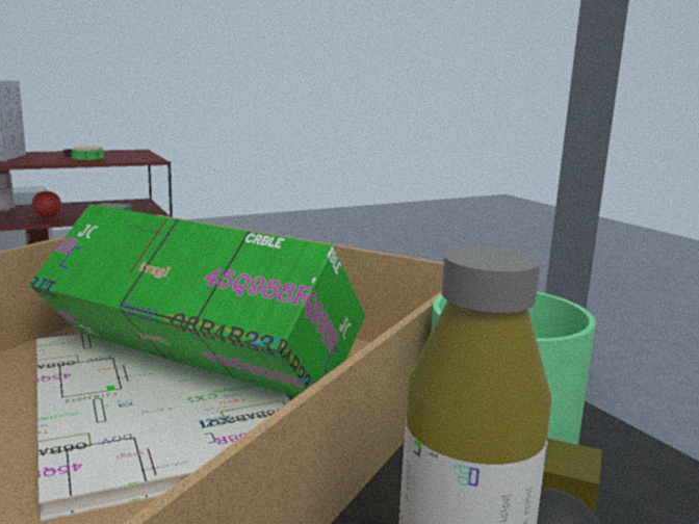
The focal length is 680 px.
- camera-to-spot at <27, 482> distance: 33.3 cm
- the box near <206, 295> → the book near <130, 422> length: 8.2 cm
- the spot at <518, 515> distance from viewpoint: 22.0 cm
- camera depth of the bottle near <479, 398>: 20.8 cm
- range to the spot at <149, 359>: 45.6 cm
- proximity winner the spot at <467, 409> vs the box near <206, 295>: the spot at <467, 409>
- the book near <130, 422> vs the spot at <256, 459> closest: the spot at <256, 459>
